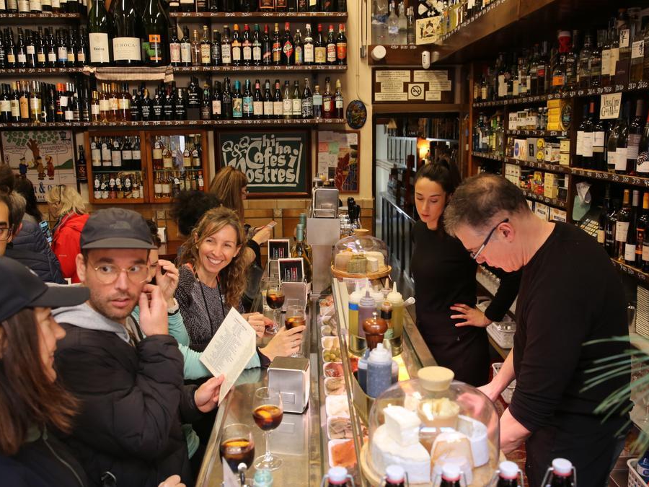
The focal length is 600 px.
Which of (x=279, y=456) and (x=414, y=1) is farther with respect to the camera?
(x=414, y=1)

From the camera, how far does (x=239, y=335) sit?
7.22ft

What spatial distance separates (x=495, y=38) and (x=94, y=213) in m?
3.37

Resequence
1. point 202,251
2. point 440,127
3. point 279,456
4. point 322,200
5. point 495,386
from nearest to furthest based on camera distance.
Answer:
point 279,456
point 495,386
point 202,251
point 322,200
point 440,127

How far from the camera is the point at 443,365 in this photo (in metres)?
3.39

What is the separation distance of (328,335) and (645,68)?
2058 mm

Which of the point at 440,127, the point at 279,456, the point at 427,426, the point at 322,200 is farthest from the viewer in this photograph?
the point at 440,127

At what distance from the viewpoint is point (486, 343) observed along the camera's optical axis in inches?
133

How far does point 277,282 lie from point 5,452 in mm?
2290

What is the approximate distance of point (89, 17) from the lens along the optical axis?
6.14 metres

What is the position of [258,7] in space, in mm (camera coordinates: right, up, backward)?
(-663, 2376, -6093)

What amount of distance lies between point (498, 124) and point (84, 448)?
458 centimetres

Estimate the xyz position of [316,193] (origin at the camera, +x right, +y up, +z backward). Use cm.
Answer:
(-6, 39, -474)

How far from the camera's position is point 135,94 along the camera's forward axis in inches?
251

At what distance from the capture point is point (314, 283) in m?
3.73

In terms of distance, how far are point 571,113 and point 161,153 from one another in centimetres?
421

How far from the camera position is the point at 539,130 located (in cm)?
435

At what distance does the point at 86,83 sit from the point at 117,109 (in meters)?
0.46

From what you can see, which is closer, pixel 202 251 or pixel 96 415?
pixel 96 415

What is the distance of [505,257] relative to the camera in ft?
6.54

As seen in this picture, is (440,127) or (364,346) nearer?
(364,346)

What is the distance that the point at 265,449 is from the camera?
194cm

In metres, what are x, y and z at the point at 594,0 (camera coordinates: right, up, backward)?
(1.38, 1.24, -3.05)
